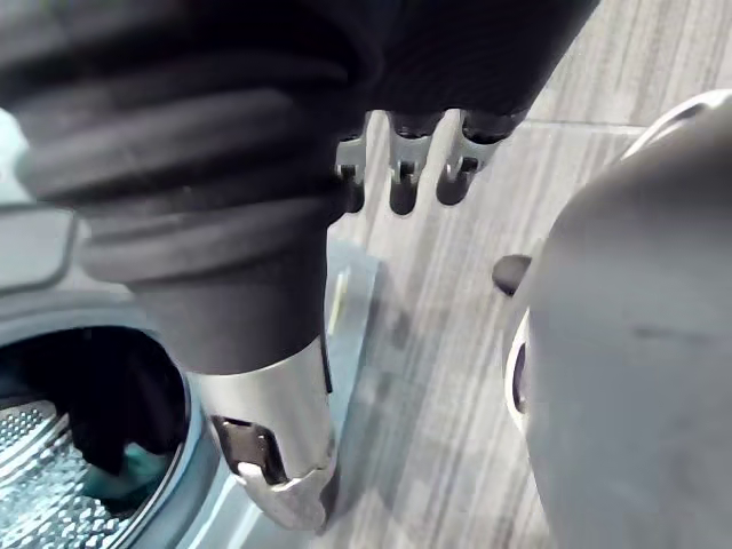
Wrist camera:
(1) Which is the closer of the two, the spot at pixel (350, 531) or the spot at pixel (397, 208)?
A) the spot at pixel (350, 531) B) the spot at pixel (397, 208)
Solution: B)
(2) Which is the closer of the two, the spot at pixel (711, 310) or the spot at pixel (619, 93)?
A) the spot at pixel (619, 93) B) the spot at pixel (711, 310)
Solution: B)
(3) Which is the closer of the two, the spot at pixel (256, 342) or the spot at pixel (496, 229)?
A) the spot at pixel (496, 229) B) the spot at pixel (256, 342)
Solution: B)
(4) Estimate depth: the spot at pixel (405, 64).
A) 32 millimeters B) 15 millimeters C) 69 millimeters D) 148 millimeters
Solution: C)
